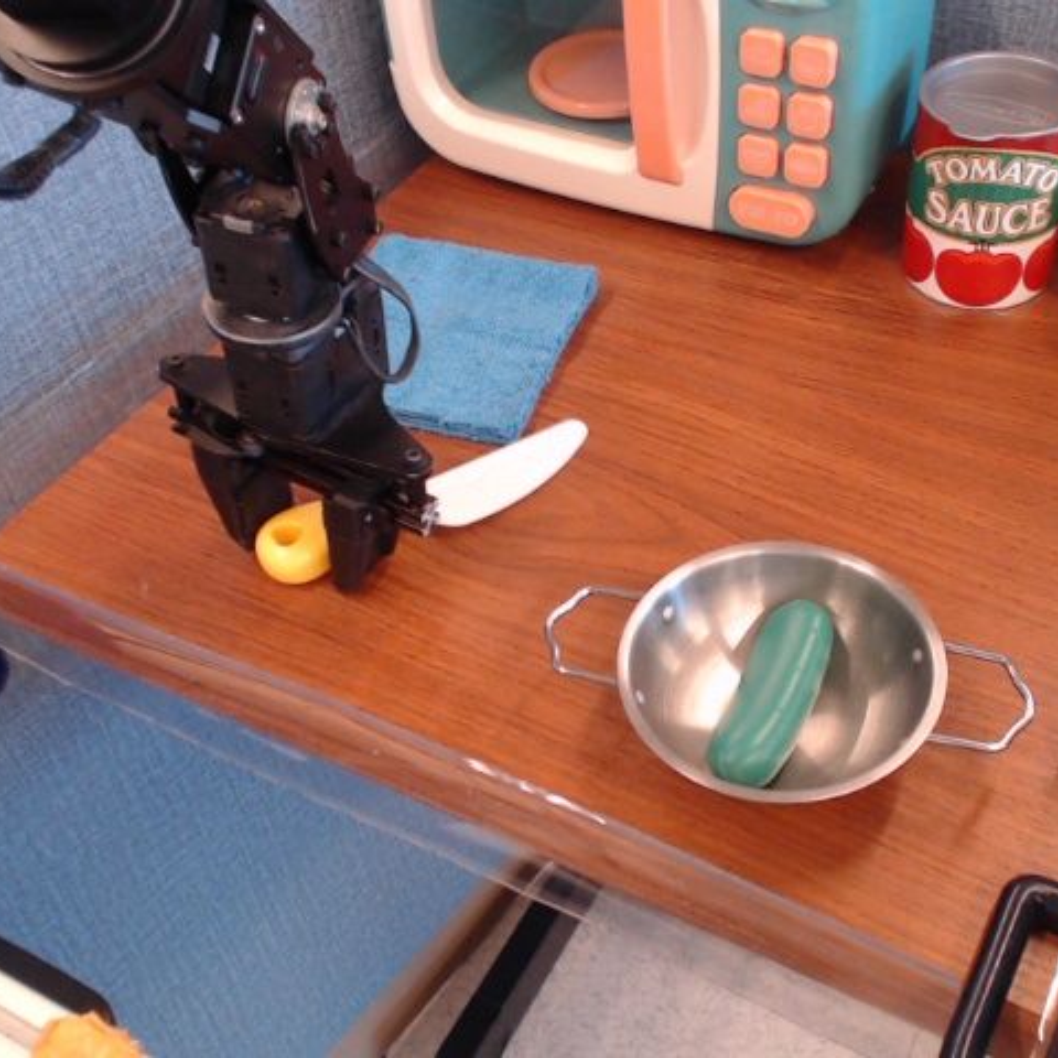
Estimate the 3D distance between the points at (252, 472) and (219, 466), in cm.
2.2
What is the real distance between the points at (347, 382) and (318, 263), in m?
0.052
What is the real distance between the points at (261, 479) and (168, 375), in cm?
5.0
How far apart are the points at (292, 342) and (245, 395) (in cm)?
3.9
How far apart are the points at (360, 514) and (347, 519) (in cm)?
0.6
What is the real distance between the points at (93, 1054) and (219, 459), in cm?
22.7
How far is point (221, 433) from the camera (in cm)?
44.9
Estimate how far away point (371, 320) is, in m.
0.432
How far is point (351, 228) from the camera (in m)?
0.393
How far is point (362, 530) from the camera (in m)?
0.436
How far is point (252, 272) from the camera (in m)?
0.383
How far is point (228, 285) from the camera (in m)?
0.389
